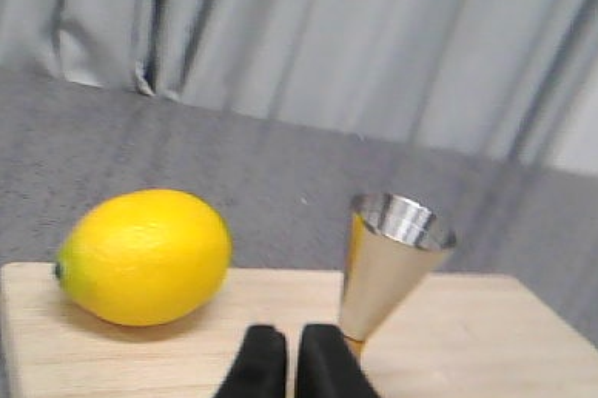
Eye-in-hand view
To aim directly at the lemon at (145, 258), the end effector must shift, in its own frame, down.
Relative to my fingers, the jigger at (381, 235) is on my right.
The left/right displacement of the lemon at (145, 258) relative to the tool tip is 7 centimeters left.
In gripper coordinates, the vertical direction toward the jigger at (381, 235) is down.
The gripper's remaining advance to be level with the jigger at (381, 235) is 17 centimeters.
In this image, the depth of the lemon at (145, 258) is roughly 35 centimeters.
